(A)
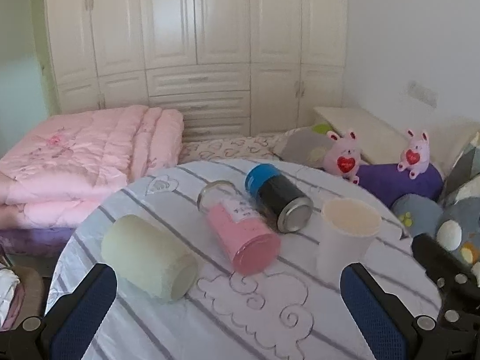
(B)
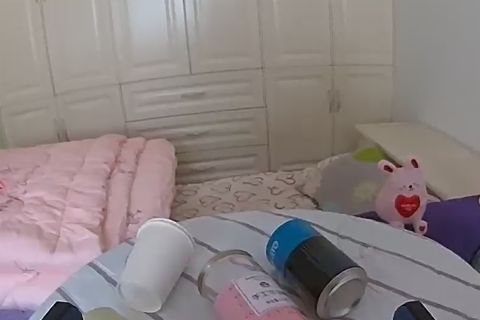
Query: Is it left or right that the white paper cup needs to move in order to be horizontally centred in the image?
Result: Right
